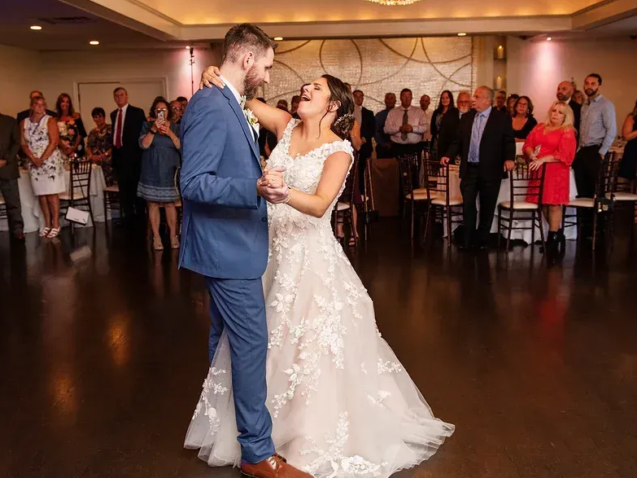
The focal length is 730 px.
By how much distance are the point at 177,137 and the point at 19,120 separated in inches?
145

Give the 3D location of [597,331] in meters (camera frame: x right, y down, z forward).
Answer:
(1.84, 0.61, 4.91)

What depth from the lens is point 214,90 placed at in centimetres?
257

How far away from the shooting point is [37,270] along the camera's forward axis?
6.97 metres

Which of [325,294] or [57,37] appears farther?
[57,37]

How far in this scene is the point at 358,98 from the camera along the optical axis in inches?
453

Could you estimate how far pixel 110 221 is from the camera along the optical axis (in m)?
10.3

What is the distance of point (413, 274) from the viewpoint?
6.72 meters

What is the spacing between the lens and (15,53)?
13.0m

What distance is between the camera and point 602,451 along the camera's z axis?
3.17 m

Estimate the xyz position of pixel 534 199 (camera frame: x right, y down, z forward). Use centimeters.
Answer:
(232, -42, 798)

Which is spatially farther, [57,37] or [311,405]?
[57,37]

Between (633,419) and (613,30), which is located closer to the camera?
(633,419)

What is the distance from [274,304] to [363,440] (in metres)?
0.67

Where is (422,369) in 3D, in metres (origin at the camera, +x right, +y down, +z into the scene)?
(0.59, 0.74, 4.20)

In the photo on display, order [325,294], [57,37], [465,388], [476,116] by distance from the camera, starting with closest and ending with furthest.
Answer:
[325,294] < [465,388] < [476,116] < [57,37]

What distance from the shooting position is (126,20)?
9708 mm

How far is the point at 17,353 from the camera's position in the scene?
14.8 ft

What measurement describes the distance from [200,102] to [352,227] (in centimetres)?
569

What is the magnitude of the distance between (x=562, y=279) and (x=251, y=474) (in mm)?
4358

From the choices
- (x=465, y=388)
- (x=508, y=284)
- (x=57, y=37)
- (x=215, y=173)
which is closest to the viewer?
(x=215, y=173)

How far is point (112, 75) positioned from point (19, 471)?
12.0 meters

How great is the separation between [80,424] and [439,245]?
5437 mm
